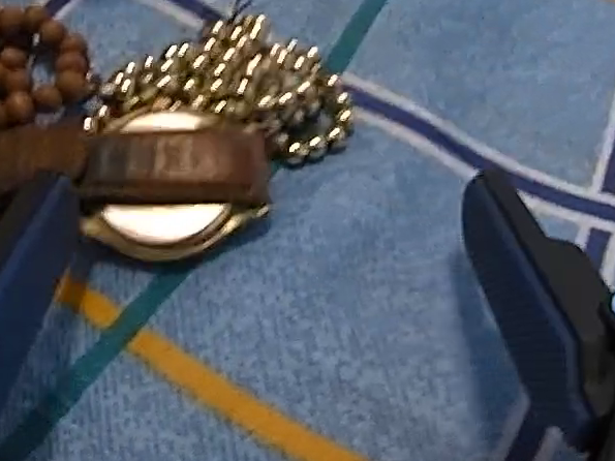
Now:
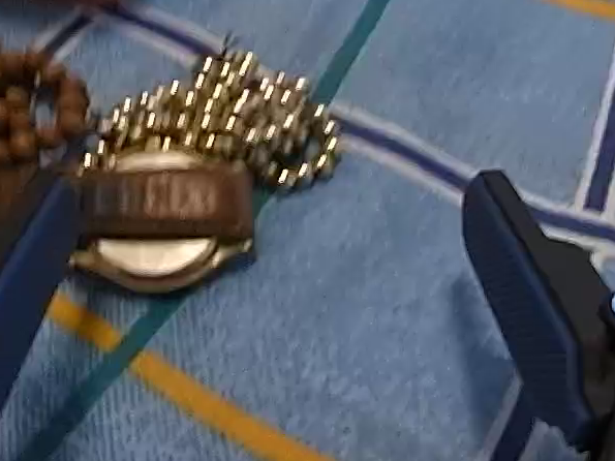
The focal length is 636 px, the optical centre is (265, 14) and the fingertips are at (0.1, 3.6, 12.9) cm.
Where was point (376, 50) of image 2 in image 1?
[390, 21]
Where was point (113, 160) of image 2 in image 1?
[116, 123]
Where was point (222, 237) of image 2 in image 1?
[236, 202]
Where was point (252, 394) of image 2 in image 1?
[260, 377]
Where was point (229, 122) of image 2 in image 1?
[241, 85]
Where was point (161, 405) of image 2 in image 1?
[162, 387]
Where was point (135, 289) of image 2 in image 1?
[139, 258]
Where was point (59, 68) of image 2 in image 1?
[59, 28]
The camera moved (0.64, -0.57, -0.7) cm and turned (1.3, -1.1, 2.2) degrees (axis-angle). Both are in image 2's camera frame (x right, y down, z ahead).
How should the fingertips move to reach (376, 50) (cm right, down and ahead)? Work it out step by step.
Match in image 1: (390, 21)
Lens distortion: small
Corrected for the turn = (390, 21) rotated by (-1.3, 1.1, -2.2) degrees = (403, 30)
Disparity in x = 403 - 376 = 27 px
Pixels from centre = 403 - 265 = 138 px
Depth = (focal length * move right - pixels from centre * move ahead) / disparity = (636 * 0.64 - 138 * (-0.7)) / 27 = (407.04 - (-96.6)) / 27 = 503.64 / 27 = 18.7 cm
Right of the camera = (x - centre x) * depth / focal length = (376 - 265) * 18.7 / 636 = 3.3 cm
Down from the camera = (y - centre y) * depth / focal length = (50 - 14) * 18.7 / 636 = 1.1 cm
From the fingertips = (right, down, depth) - fingertips = (3.3, 1.1, 18.7) - (0.1, 3.6, 12.9) = (3.2, -2.5, 5.8) cm
Would the fingertips close on that exact spot? no
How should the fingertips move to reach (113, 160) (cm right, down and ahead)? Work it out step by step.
Match in image 1: (116, 123)
Lens distortion: too large to triangulate
Estimated depth ≈ 14.5 cm
Right of the camera ≈ -3.6 cm
Down from the camera ≈ 3.5 cm
From the fingertips = (right, down, depth) - fingertips = (-3.6, 3.5, 14.5) - (0.1, 3.6, 12.9) = (-3.7, -0.1, 1.6) cm
Would the fingertips close on that exact spot? no
